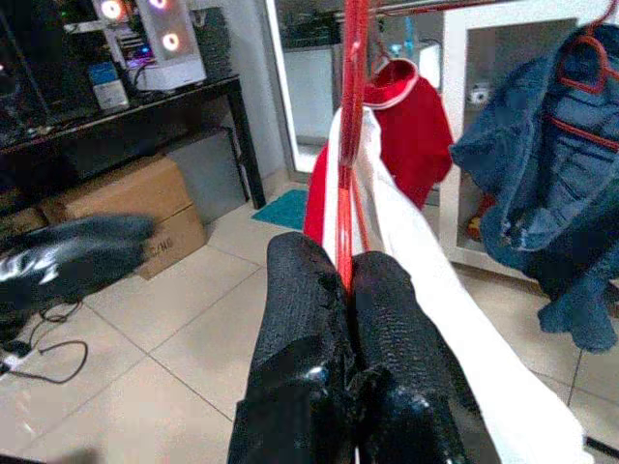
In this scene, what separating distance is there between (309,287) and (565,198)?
2.089 ft

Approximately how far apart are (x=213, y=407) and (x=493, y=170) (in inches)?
35.02

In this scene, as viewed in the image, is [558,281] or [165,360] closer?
[558,281]

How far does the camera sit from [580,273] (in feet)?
1.814

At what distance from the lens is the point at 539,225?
54.6 cm

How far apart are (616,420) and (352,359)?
113.5 cm

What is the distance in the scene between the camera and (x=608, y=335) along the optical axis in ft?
1.837

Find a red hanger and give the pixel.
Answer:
(351,145)

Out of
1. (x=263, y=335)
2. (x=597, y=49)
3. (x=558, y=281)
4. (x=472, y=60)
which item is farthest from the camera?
(x=472, y=60)

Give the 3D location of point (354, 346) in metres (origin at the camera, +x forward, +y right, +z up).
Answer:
(0.065, 0.008, -0.020)

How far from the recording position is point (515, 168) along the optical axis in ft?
1.750

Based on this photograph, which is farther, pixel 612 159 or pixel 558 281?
pixel 558 281

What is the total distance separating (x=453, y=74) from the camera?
41.00 inches

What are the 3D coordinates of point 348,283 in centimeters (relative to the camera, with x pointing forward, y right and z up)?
(8.5, 0.9, -1.2)

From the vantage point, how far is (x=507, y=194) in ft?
1.769

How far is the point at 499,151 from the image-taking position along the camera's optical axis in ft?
2.219

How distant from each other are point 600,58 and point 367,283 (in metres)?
0.564

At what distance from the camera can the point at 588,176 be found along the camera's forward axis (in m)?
0.524
